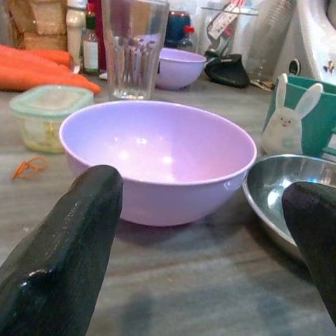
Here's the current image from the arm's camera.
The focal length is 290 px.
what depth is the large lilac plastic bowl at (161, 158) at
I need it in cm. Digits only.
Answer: 26.3
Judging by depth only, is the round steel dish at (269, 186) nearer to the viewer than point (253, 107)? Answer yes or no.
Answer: Yes.
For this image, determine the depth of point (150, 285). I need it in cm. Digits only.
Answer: 17.1
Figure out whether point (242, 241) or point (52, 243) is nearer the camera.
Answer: point (52, 243)
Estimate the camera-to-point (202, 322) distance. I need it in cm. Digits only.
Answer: 15.3
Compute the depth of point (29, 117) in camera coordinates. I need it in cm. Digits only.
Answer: 26.8
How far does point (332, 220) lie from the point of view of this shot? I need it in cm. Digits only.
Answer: 7.3
